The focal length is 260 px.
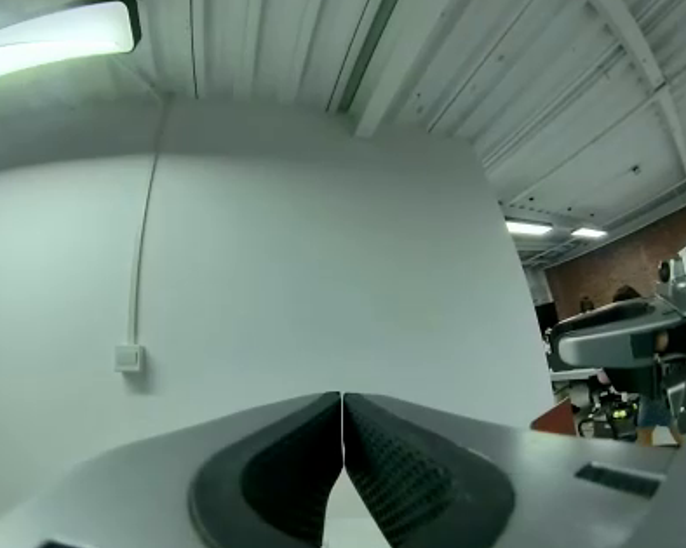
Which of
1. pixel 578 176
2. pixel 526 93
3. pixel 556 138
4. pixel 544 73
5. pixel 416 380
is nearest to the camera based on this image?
pixel 416 380

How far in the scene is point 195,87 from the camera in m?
1.098

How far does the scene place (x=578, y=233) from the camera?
3.597m

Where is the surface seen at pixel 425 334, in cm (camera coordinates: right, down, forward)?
(37.5, 27.8, 115.6)

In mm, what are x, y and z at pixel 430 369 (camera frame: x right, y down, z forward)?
(391, 429, 1112)

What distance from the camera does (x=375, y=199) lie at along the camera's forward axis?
4.281ft

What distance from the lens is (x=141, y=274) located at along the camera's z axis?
0.832 m

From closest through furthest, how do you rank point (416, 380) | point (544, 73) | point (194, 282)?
point (194, 282), point (416, 380), point (544, 73)

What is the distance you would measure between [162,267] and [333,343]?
2.324 feet

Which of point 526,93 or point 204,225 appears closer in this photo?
point 204,225

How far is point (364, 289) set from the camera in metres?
1.122

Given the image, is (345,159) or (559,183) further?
(559,183)

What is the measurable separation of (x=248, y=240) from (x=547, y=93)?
2.213 meters

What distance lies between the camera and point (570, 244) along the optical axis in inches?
190.10

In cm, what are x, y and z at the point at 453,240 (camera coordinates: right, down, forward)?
(61.9, -18.4, 140.6)

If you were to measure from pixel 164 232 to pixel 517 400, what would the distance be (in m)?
1.910

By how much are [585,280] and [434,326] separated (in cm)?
651.0

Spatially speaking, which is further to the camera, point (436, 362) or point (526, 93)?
point (526, 93)

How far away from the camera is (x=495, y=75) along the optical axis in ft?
4.208

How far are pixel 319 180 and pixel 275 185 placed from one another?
216mm

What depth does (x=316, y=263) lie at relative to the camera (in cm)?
108.4

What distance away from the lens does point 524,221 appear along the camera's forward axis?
249.7 cm

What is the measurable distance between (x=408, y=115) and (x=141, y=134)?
1563 millimetres
